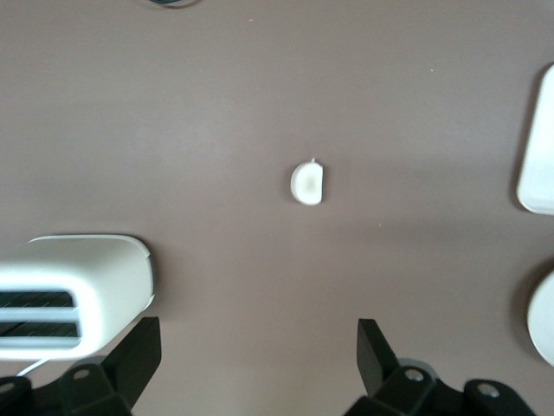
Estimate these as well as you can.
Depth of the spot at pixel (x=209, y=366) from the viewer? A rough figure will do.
From the look of it, the spot at pixel (x=209, y=366) is 23 inches from the camera.
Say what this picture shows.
A black gripper reaches over a plain greyish-brown surface with a white toaster-like appliance at the left, a small white object near the middle and parts of other white objects at the right edge.
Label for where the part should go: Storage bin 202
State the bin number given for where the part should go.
The part should go in bin 202.
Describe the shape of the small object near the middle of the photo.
It is rounded on the left with a straight edge on the right and a tiny point on top.
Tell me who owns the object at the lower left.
Can't tell from the photo.
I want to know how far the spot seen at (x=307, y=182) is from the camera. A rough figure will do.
The scene depth at the spot seen at (x=307, y=182) is 20 inches.
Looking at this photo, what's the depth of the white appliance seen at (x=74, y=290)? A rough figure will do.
Seen from the camera, the white appliance seen at (x=74, y=290) lies at a depth of 16 inches.
